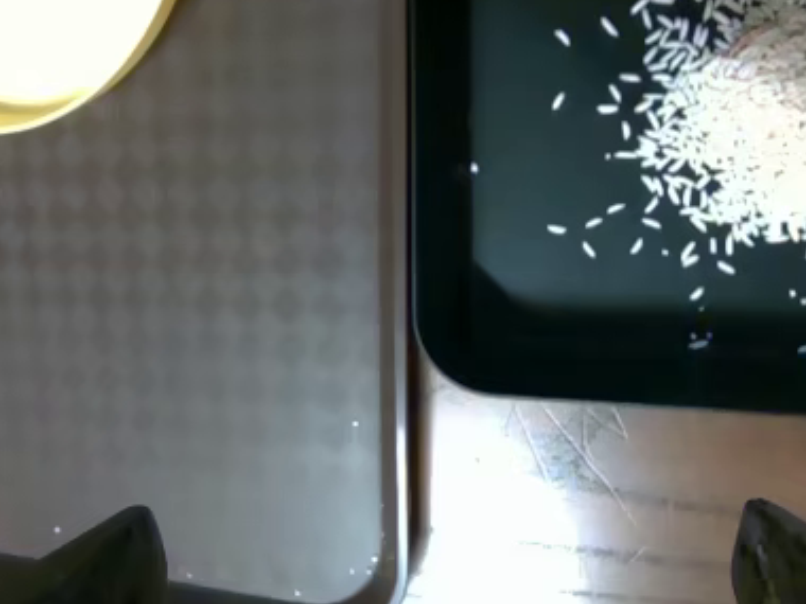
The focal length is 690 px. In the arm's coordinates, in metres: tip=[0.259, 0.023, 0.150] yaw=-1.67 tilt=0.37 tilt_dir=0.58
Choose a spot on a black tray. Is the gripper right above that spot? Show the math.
Black tray: pixel (548, 323)
Where the gripper would land: (542, 350)
Error right in the image ≈ 0.002 m
Error up in the image ≈ 0.009 m
Image right, in the arm's axes = (cos(yaw), sin(yaw)) = (cos(-1.67), sin(-1.67)) = (-0.099, -0.995)
Image up, in the arm's axes = (-sin(yaw), cos(yaw)) = (0.995, -0.099)
Move = error right × image right + error up × image up = 0.002 × (-0.099, -0.995) + 0.009 × (0.995, -0.099) = (0.009, -0.003) m
Target = tip + move = (0.259, 0.023) + (0.009, -0.003) = (0.268, 0.020) m
Distance to move = √(0.009² + (-0.003)²) = 0.009 m
Lined up (within 0.02 m)? 0.009 < 0.02, so yes
